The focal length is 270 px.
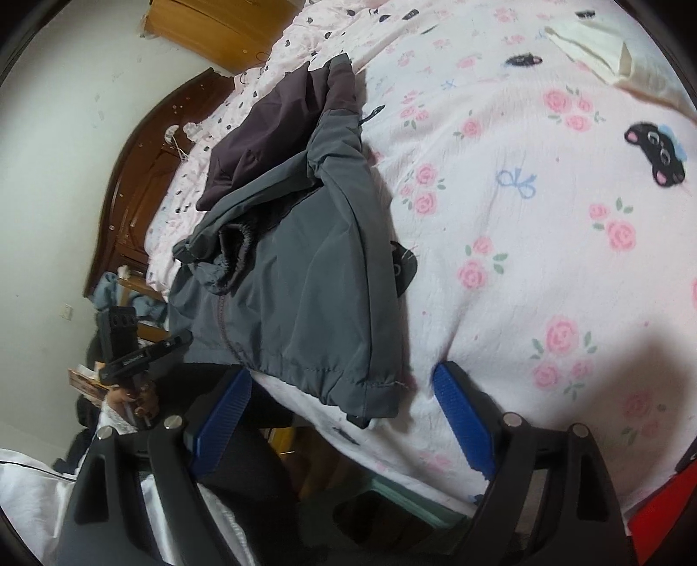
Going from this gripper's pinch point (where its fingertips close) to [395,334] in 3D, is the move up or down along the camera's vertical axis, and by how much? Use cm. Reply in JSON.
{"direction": "up", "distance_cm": 2.0}

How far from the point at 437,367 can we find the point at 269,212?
161 millimetres

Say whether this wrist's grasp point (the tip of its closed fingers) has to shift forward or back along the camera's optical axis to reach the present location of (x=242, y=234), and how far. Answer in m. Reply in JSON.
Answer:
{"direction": "forward", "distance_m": 0.063}

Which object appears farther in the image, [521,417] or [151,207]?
[151,207]

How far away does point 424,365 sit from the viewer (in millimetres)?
105

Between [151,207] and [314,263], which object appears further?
[151,207]

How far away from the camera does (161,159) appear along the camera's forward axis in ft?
4.023

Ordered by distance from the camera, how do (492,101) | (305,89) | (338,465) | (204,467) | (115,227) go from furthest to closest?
(115,227)
(338,465)
(305,89)
(492,101)
(204,467)

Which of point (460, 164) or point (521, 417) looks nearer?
point (521, 417)

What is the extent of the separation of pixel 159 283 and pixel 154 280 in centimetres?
4.7

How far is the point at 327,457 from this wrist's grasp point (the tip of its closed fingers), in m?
0.630

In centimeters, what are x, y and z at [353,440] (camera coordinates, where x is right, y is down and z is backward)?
(1.1, 11.9, -19.2)

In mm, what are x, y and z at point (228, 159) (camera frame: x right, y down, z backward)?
(-119, -143, -243)

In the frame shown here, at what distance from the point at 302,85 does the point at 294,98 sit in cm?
3.2

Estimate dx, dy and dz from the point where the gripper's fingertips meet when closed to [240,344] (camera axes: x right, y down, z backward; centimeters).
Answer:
(-8.3, 0.5, -7.5)

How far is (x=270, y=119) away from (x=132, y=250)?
4.948 feet

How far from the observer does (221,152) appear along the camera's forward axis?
25.4 centimetres

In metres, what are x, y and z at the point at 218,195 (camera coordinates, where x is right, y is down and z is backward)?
(-0.113, -0.091, -0.218)

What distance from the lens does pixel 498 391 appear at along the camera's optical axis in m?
0.078

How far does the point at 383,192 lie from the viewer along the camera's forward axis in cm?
13.6

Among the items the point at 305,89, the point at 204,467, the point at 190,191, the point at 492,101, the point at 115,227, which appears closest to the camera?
the point at 204,467

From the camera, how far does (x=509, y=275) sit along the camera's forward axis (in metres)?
0.079

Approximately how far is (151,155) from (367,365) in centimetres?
183.2

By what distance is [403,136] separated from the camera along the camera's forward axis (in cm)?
13.2

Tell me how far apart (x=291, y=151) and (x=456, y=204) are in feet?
0.487

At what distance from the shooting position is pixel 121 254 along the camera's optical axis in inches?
47.10

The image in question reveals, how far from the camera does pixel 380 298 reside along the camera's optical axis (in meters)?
0.101
